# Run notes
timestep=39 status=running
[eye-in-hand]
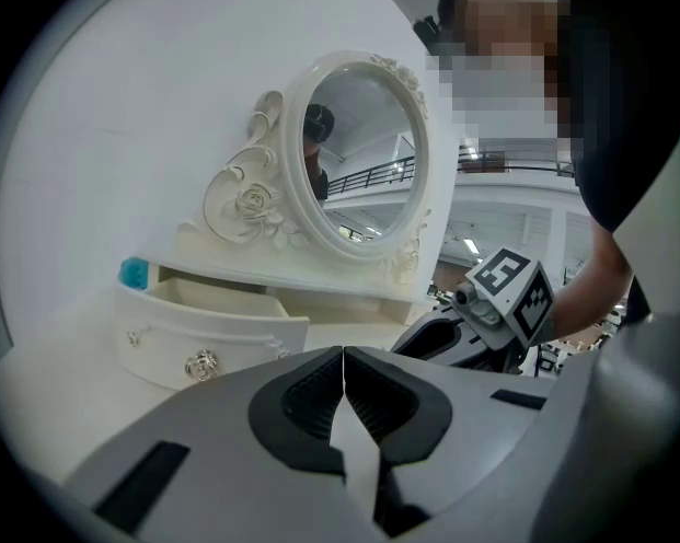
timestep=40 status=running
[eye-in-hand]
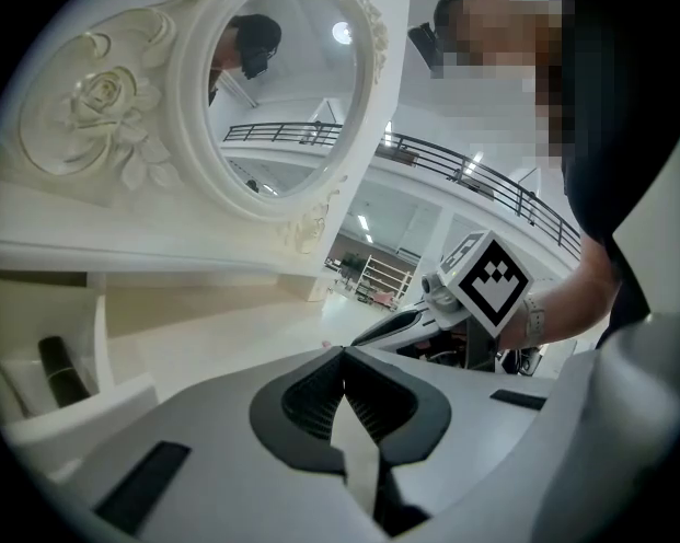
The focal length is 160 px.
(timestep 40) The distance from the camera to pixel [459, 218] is 225.6 cm.
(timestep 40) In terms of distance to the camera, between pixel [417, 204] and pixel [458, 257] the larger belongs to pixel [417, 204].
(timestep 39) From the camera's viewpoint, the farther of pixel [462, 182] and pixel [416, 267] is pixel [462, 182].
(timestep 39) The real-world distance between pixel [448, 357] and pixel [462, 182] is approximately 323.2 cm.
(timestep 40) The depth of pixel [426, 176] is 232.7 cm.
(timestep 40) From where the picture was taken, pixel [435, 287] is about 16.9 cm away.
